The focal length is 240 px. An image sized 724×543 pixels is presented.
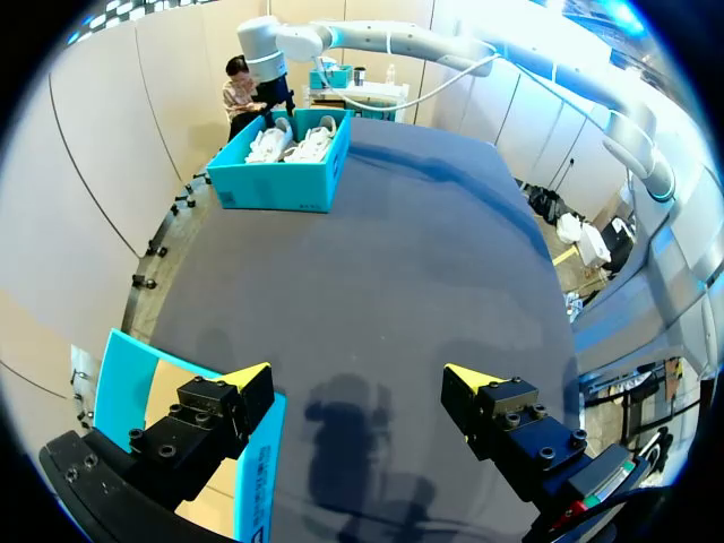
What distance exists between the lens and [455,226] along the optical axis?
55.9 centimetres

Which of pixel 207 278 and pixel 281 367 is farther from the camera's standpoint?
pixel 207 278

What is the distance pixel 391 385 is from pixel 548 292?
1.521ft

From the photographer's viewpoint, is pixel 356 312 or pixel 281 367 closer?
pixel 281 367

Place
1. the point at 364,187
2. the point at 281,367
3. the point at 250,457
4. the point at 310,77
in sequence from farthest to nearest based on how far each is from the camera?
the point at 310,77 → the point at 364,187 → the point at 281,367 → the point at 250,457

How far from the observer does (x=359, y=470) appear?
11.13 inches

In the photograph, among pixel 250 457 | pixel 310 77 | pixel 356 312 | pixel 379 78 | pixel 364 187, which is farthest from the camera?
pixel 379 78

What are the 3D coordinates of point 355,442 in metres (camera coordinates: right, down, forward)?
(-0.005, 0.257, 0.308)

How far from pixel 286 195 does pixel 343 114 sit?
0.365m

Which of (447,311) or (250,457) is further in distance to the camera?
(447,311)

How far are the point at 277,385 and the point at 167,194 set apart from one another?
6.804 ft

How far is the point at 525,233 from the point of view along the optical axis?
1.884ft

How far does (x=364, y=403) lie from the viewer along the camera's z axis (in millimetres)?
344

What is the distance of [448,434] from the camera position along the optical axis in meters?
0.315

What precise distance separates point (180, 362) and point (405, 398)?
0.337 meters

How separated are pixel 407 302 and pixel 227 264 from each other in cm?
38.6

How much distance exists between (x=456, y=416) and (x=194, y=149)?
8.492 ft

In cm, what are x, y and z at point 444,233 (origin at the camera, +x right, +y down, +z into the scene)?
(20.3, -10.5, 54.3)

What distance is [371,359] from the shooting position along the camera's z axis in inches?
15.12

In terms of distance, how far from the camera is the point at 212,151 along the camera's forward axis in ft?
6.296

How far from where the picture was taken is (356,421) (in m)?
0.327

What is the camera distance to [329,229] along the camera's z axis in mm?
529

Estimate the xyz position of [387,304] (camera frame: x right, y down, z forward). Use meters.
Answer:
(0.052, 0.051, 0.438)
